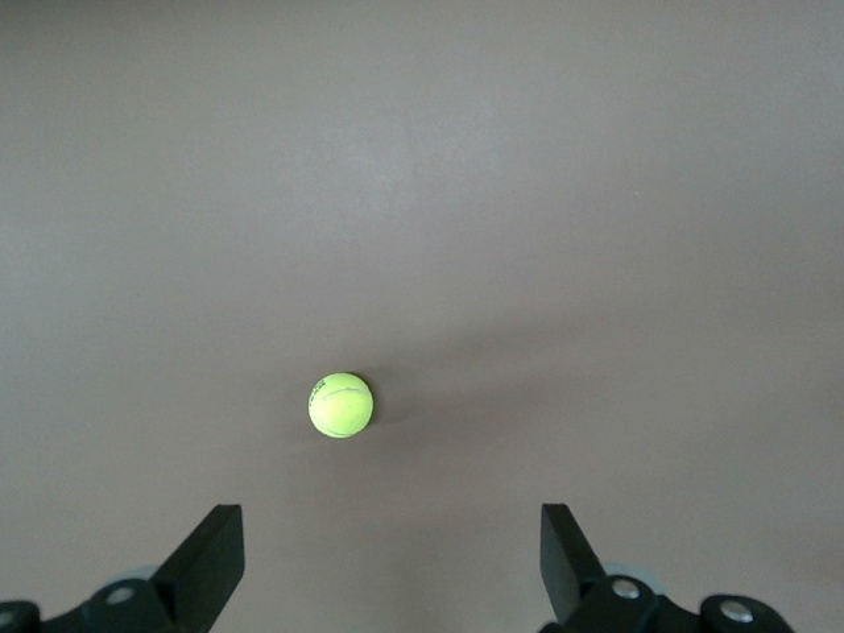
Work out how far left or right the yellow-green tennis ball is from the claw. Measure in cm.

7.4 centimeters left

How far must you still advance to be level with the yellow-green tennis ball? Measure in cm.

33.8 centimeters

